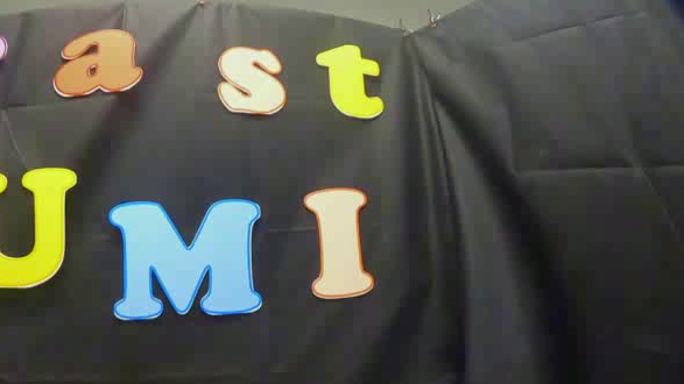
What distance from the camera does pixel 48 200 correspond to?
0.628m

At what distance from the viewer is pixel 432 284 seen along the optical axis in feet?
3.243

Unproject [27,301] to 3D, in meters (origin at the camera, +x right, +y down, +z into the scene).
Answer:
(-0.667, 0.261, 0.559)

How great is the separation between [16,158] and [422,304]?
3.654 feet

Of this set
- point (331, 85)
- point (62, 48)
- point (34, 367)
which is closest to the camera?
point (34, 367)

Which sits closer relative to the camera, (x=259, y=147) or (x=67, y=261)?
(x=67, y=261)

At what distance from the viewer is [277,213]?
0.890 m

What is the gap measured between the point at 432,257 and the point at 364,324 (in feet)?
0.928

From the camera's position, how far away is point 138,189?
2.440 feet

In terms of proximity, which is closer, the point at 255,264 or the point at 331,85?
the point at 255,264

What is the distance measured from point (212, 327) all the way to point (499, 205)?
82.8 cm

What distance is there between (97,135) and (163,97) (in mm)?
200

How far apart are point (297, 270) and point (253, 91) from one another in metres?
0.536

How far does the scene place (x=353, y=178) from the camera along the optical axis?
1009mm

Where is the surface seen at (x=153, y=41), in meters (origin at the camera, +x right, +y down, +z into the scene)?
(-0.455, -0.488, 0.847)

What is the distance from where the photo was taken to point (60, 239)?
0.624 m

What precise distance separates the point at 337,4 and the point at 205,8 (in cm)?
54.1

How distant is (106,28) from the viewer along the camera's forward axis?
79.9 centimetres

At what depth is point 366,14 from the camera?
1.318 metres

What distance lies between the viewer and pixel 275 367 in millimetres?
797

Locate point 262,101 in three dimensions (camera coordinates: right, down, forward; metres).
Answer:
(-0.192, -0.272, 0.949)

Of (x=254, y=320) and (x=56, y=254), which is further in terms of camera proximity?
(x=254, y=320)

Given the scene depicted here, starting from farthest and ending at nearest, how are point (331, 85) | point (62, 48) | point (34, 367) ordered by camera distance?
point (331, 85) > point (62, 48) > point (34, 367)
